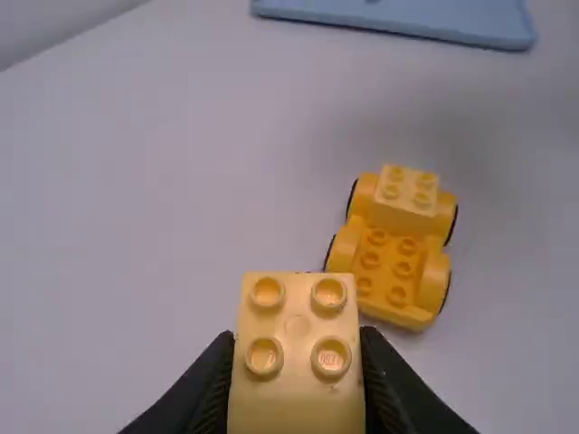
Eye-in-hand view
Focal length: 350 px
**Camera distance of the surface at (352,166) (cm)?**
26.5

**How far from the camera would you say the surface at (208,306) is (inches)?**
7.2

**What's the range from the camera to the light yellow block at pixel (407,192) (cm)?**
18.8

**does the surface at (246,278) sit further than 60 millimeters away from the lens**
yes

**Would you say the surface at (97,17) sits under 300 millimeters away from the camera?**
no

